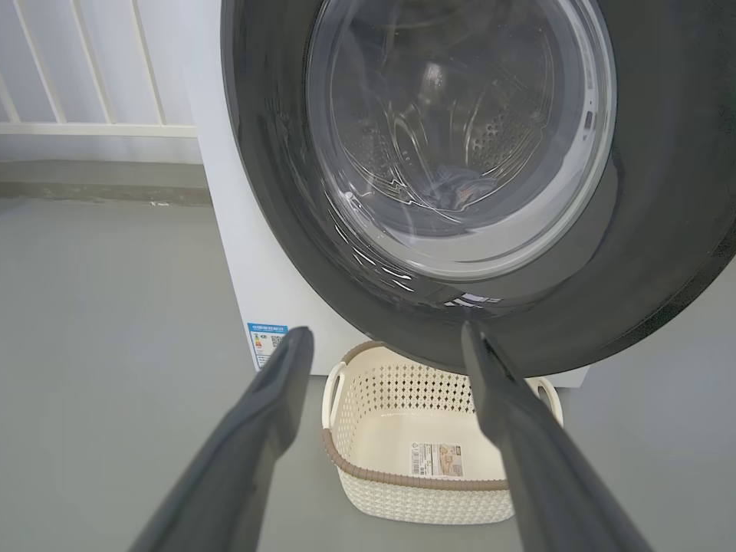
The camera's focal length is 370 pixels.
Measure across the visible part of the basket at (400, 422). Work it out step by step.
True size ~ 24.2 cm
Edge pixels: (366, 343), (444, 523)
Size in pixels = sqrt((444 - 366)**2 + (523 - 343)**2) = 196 px
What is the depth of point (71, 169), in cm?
110.9
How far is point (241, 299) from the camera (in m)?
0.549
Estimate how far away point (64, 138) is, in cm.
109.3
